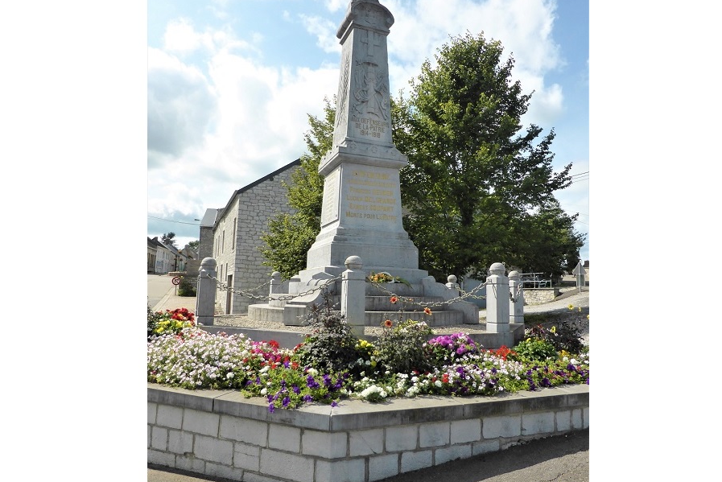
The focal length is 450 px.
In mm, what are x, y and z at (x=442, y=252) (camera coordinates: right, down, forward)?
(2501, 345, 13890)

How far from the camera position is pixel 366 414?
344 centimetres

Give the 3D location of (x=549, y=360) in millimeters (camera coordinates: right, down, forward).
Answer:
(2229, 1410, 5314)

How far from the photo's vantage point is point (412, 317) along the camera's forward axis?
679 centimetres

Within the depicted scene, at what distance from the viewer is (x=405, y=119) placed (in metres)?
15.8

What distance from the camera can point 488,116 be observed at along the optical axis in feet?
50.0

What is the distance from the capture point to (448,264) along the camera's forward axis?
46.5 feet

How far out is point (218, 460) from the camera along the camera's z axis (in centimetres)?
378

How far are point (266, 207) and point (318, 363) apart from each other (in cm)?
1758

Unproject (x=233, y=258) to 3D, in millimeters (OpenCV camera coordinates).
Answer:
(-5922, 818, 21189)

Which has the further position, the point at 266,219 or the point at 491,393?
the point at 266,219

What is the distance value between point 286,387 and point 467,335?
2.39 metres

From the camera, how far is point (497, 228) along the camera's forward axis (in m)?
13.4

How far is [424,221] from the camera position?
47.2 feet

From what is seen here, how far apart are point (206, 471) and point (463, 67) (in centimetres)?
1540

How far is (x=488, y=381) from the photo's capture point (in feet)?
13.9

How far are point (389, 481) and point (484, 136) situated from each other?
13.6 meters

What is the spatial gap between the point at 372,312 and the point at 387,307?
1.92 ft

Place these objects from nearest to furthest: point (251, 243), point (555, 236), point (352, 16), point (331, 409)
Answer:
point (331, 409) < point (352, 16) < point (555, 236) < point (251, 243)

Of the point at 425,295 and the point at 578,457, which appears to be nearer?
the point at 578,457

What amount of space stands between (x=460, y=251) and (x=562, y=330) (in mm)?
7368

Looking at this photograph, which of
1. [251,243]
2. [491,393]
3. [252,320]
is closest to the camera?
[491,393]

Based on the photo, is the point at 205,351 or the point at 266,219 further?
the point at 266,219
